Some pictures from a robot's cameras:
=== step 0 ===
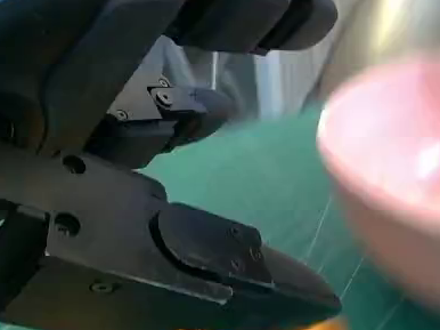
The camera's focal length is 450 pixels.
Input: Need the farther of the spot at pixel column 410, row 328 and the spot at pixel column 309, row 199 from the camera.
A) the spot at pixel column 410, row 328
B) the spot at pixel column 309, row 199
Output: B
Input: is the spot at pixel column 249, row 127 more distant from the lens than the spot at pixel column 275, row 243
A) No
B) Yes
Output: B
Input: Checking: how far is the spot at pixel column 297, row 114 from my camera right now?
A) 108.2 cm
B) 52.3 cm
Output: B
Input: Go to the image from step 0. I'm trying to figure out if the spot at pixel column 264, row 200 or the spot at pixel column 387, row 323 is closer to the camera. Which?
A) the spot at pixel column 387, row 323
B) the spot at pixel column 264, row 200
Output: A
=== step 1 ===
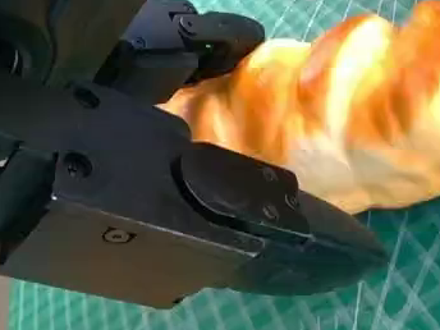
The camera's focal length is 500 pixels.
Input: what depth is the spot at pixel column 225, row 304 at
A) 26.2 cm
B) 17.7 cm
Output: B
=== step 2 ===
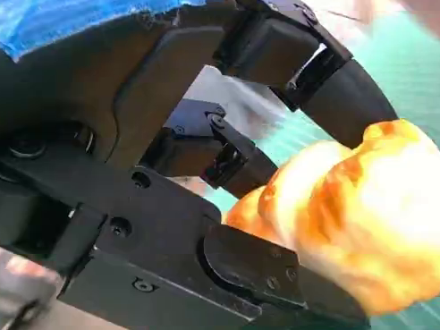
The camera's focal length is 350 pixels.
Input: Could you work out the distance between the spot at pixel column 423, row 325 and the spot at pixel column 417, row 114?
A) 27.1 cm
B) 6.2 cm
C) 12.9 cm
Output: C
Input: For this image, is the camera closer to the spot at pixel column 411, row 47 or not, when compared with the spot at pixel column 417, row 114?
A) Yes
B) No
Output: B
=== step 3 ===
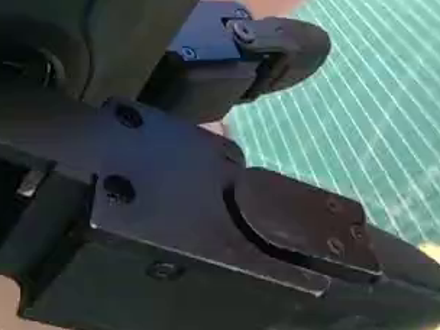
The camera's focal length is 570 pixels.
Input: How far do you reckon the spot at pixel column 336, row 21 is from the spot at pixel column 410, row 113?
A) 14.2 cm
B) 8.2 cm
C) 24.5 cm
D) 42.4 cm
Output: A
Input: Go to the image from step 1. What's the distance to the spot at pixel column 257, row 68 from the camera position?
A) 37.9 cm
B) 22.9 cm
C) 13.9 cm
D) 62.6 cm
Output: C
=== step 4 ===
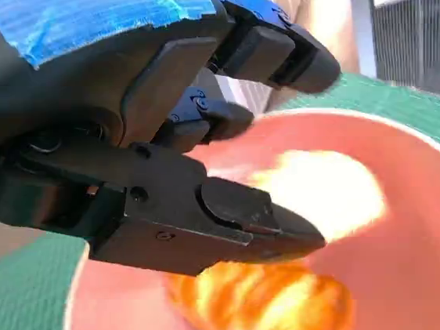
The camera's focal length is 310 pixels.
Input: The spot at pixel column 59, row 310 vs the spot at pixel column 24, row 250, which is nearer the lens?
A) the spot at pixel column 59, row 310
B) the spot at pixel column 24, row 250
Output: A
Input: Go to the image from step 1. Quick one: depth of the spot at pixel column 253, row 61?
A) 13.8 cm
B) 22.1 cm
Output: A
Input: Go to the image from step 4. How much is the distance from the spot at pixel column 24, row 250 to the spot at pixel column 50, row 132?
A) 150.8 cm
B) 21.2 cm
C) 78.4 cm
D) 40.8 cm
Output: D
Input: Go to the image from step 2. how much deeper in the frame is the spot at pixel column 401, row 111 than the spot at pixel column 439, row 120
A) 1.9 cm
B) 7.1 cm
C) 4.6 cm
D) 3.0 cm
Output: D
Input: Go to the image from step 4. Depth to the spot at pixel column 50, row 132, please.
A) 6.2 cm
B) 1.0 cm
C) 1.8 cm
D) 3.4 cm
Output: A
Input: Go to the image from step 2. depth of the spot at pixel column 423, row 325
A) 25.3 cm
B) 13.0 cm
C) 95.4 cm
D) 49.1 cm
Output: B
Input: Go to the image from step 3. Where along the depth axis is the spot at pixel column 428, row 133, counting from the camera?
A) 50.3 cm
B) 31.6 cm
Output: B
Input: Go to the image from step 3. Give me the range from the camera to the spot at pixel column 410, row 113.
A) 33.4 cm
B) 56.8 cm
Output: A
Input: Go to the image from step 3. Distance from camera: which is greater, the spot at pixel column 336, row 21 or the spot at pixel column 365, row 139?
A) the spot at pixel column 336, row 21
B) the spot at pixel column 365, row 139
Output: A
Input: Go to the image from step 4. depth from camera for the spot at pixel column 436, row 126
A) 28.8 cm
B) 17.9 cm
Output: A
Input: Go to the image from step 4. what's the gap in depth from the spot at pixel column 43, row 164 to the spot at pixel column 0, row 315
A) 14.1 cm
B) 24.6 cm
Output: B
